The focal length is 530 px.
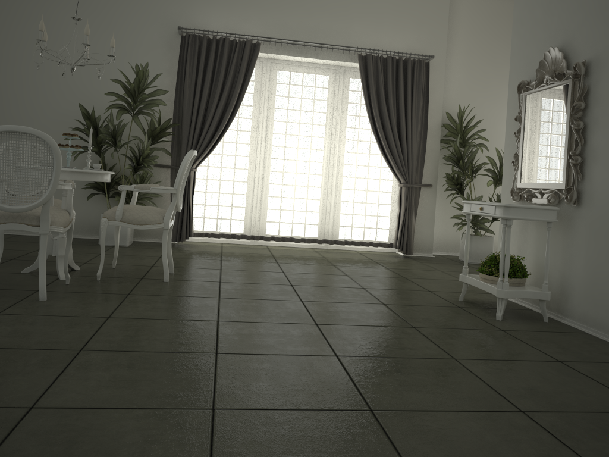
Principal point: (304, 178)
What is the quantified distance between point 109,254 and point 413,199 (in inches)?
147

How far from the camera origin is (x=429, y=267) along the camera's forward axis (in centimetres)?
602

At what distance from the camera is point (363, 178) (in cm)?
687

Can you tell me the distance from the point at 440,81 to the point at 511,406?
5582mm

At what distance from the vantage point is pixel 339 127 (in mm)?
6844

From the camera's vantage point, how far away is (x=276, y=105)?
6.72 meters

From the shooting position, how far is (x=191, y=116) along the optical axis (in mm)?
6412

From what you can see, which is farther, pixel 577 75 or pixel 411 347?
pixel 577 75

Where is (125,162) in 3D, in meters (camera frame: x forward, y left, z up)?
(6.51, 2.22, 0.20)

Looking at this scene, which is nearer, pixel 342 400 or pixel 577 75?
pixel 342 400

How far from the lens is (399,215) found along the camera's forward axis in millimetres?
6782

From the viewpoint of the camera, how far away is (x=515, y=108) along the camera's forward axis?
4545 mm

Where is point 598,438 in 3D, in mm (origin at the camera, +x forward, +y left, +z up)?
(1869, -1047, -925)

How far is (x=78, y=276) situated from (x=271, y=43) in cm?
392

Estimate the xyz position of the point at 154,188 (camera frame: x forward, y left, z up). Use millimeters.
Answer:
(4033, 1153, -77)

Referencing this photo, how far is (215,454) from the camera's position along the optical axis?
1.57 metres

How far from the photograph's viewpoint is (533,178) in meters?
4.10

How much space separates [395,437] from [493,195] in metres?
6.30

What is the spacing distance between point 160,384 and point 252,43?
5.17m

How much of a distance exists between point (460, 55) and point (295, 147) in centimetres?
280

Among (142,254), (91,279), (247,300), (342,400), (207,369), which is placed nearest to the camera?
(342,400)

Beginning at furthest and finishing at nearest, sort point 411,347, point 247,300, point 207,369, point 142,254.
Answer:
point 142,254, point 247,300, point 411,347, point 207,369

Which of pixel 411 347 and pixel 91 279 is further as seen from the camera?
pixel 91 279
